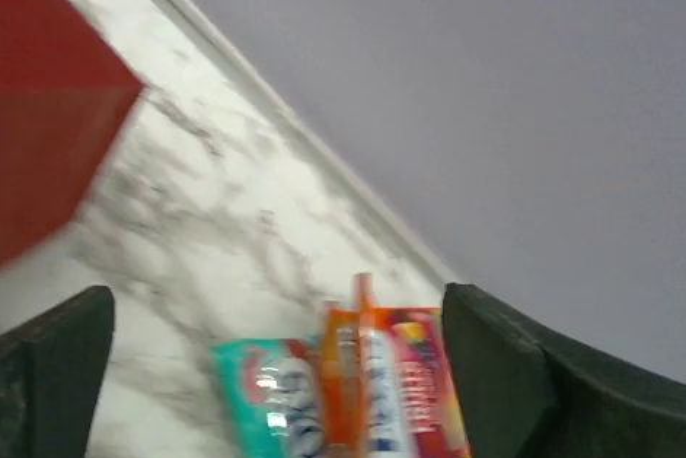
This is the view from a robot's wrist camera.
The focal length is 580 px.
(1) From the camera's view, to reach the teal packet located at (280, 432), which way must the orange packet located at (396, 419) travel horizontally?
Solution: left
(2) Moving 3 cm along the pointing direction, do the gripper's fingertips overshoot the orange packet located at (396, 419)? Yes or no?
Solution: no
